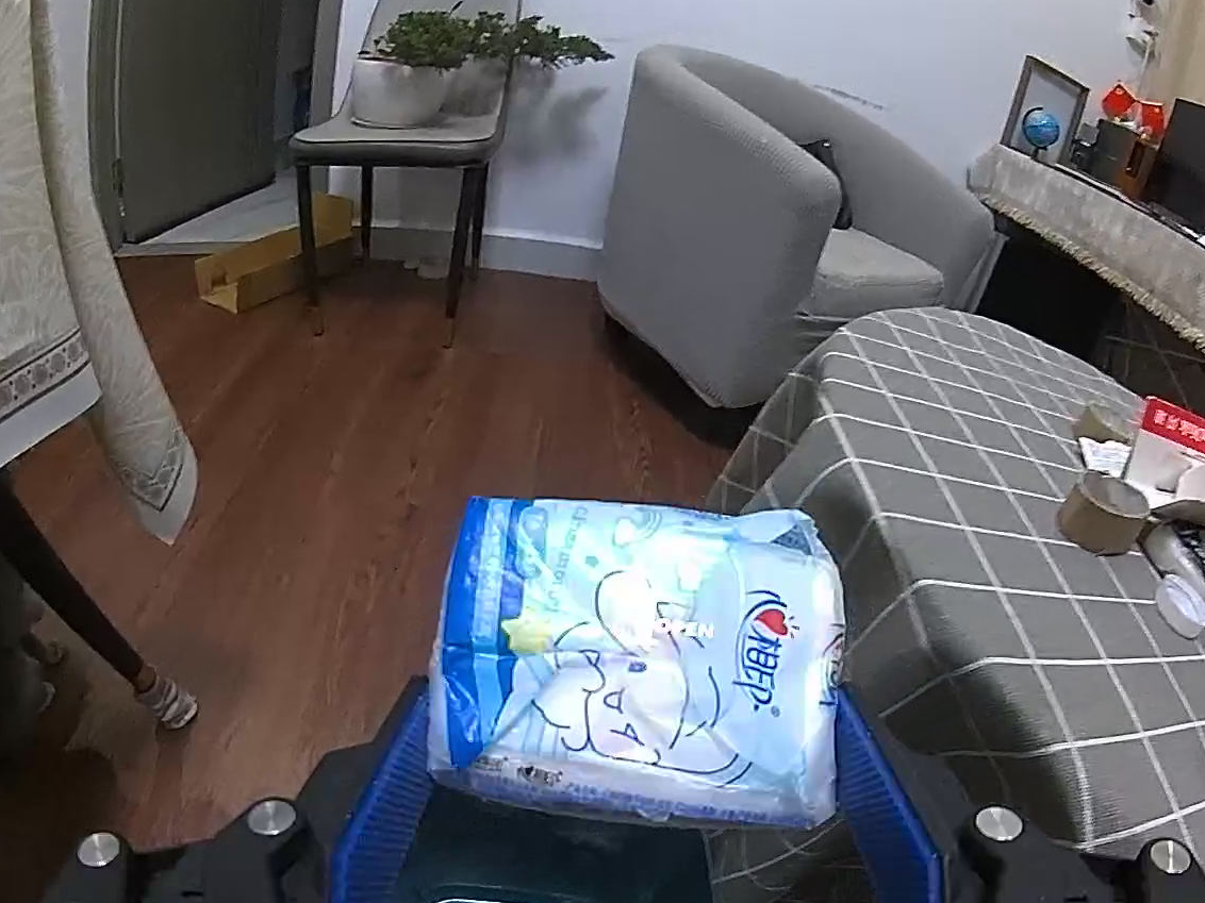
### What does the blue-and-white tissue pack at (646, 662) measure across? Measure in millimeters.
69 millimeters

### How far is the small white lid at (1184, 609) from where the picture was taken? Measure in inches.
8.2 inches

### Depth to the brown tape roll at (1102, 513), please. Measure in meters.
0.226 meters

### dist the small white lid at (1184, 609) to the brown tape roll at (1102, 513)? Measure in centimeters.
6.3 centimeters

